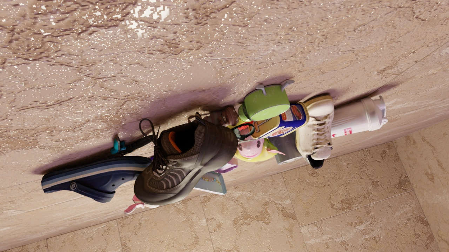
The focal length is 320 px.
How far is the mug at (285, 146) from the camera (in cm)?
97.8
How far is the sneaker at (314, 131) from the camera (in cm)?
81.6
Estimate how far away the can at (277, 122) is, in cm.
75.1
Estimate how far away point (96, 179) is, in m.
0.67
